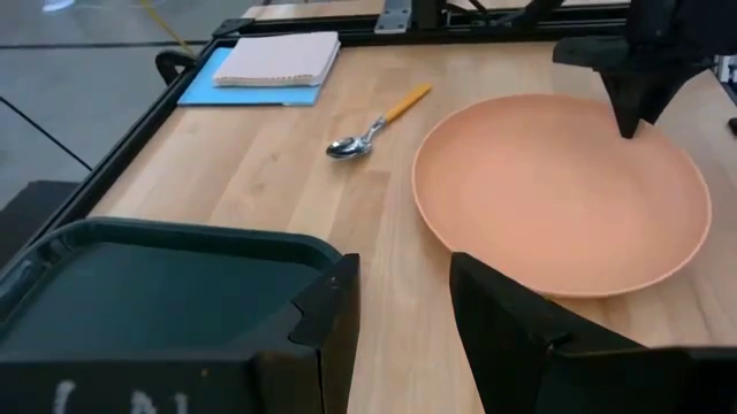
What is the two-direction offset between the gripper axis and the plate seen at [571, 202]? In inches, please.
right by 7.3 inches and down by 2.4 inches
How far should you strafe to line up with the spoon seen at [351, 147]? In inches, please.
left by 1.4 inches
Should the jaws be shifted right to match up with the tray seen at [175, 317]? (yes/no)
no
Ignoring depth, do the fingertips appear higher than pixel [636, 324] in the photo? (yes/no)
yes
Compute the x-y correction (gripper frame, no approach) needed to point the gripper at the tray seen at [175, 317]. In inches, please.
left by 7.6 inches and down by 6.1 inches
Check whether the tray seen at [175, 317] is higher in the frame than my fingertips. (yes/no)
no
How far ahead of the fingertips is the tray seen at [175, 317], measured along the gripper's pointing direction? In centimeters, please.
19.1 centimeters
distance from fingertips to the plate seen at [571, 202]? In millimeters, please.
316 millimeters
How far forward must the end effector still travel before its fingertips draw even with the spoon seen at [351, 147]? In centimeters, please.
33.4 centimeters
